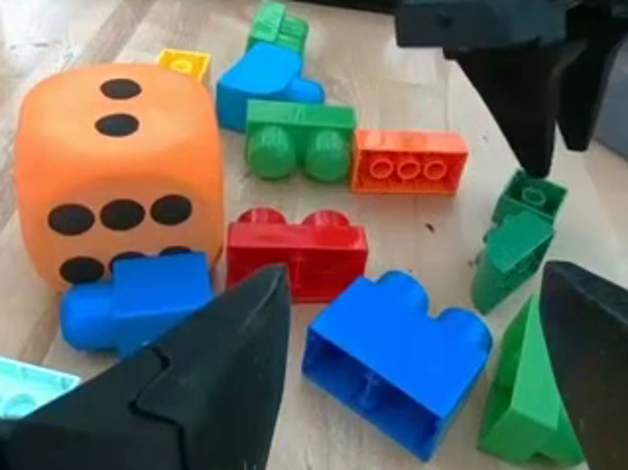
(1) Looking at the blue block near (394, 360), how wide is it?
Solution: From the image, the width of the blue block near (394, 360) is estimated at 0.06 metres.
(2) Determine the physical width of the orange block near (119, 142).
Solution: The physical width of the orange block near (119, 142) comes out to 0.08 metres.
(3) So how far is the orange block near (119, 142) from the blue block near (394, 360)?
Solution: The estimated distance from the blue block near (394, 360) to the orange block near (119, 142) is 0.14 metres.
